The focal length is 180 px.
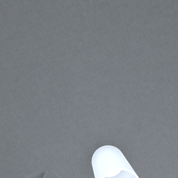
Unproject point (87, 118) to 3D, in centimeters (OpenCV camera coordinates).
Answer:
(-0.4, 6.4, 40.3)

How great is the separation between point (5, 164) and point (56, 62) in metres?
0.26

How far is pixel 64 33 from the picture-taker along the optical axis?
389 mm

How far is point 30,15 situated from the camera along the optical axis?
1.248 feet

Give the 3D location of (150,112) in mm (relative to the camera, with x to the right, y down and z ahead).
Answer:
(135, 52, 415)

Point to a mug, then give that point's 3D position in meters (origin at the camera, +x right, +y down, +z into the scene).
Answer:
(110, 163), at (0.038, 0.132, 0.325)

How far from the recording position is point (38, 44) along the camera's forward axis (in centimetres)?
38.5

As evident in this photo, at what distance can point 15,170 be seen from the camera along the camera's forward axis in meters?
0.39

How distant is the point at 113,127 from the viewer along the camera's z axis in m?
0.41

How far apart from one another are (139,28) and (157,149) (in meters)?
0.27

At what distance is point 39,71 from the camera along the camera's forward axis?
0.39 meters

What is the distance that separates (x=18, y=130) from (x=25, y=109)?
4.9cm

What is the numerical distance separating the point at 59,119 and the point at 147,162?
0.22 m

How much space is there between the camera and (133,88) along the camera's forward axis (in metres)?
0.41

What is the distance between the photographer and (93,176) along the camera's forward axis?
0.41 m
